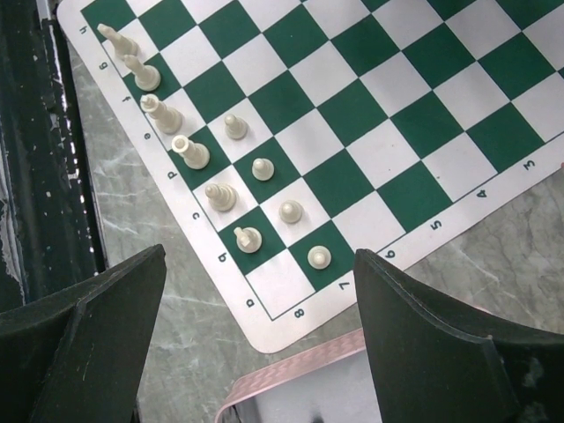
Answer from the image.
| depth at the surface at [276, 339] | 26.7 cm |
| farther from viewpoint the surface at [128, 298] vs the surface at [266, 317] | the surface at [266, 317] |
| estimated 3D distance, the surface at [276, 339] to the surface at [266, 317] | 1.6 cm |
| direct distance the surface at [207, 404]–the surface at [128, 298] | 19.3 cm |
